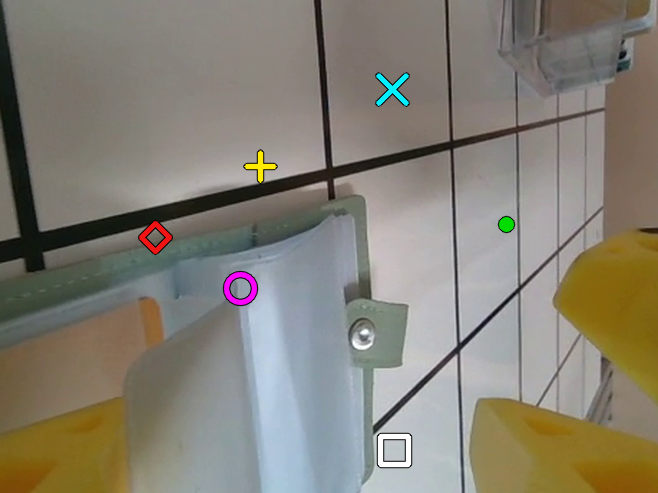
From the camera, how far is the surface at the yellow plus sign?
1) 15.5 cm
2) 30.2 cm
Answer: 1
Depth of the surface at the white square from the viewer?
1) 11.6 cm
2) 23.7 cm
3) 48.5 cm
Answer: 2
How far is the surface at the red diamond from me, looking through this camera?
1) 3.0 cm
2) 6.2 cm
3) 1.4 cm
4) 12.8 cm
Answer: 4
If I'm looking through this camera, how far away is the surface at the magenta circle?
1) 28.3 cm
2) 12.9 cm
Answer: 2
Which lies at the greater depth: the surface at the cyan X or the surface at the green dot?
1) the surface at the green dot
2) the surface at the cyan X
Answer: 1
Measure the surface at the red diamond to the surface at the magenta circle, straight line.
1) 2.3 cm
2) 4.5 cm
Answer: 1
